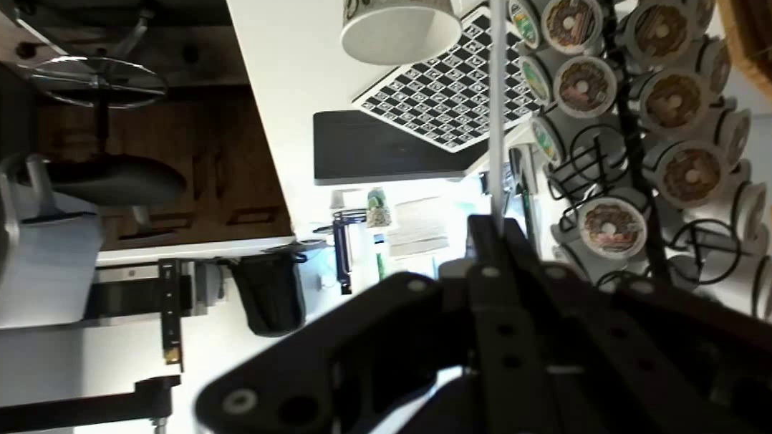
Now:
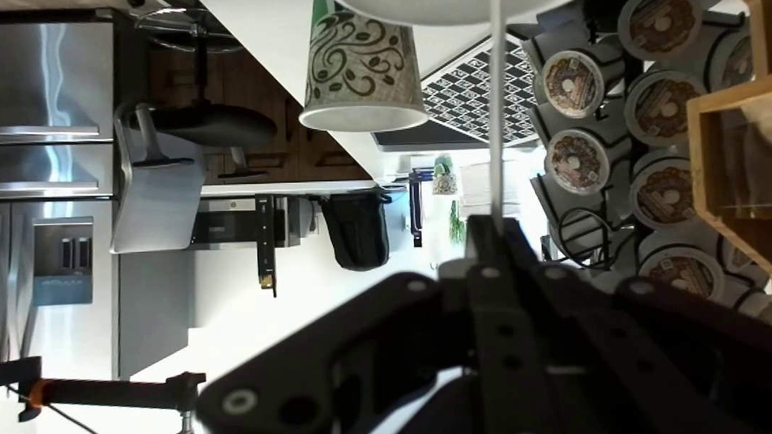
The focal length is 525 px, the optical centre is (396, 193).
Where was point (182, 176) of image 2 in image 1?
[78, 237]
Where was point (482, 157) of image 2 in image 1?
[409, 193]
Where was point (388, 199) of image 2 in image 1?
[303, 258]
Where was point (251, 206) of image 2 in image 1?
[152, 273]
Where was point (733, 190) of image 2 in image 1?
[764, 38]
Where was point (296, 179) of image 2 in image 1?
[206, 239]
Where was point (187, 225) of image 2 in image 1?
[80, 294]
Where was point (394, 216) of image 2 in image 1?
[310, 276]
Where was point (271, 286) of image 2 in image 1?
[177, 361]
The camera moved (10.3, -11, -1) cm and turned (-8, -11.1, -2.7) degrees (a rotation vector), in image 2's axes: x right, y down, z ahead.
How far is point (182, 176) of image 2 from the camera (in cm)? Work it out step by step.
Same point in image 1: (78, 237)
Lens distortion: small
Without the rotation = (78, 237) rotated by (8, 11.1, 2.7) degrees = (204, 151)
Parallax in y = 151 − 176 = -25 px
Pixels from centre = 151 − 193 = -42 px
Depth = (focal length × move down − pixels from centre × move ahead) ÷ parallax = (525 × (-11) − (-42) × (-1)) ÷ (-25) = (-5775 − 42) ÷ (-25) = -5817 ÷ (-25) = 232.7 cm
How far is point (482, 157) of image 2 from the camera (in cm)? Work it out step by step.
Same point in image 1: (409, 193)
Lens distortion: small
Without the rotation = (409, 193) rotated by (8, 11.1, 2.7) degrees = (515, 121)
Parallax in y = 121 − 157 = -36 px
Pixels from centre = 121 − 193 = -72 px
Depth = (focal length × move down − pixels from centre × move ahead) ÷ parallax = (525 × (-11) − (-72) × (-1)) ÷ (-36) = (-5775 − 72) ÷ (-36) = -5847 ÷ (-36) = 162.4 cm
